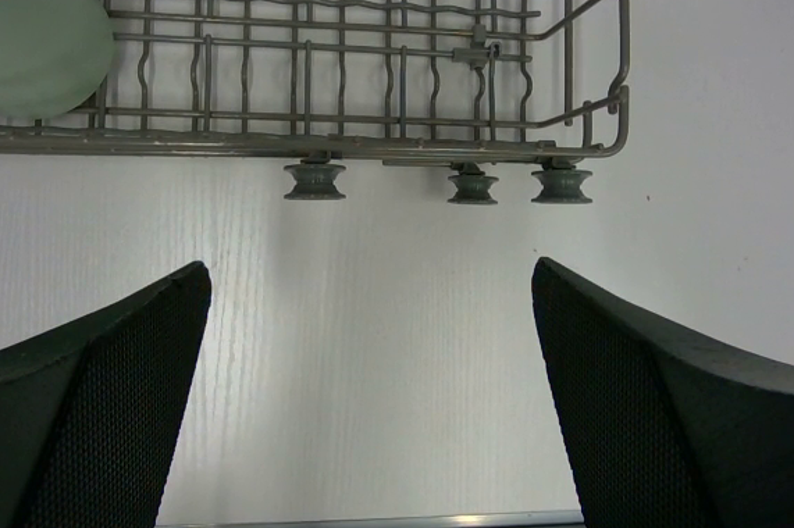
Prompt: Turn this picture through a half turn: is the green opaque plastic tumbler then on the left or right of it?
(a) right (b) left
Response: (a) right

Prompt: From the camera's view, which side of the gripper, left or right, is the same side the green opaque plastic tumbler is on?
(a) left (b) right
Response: (a) left

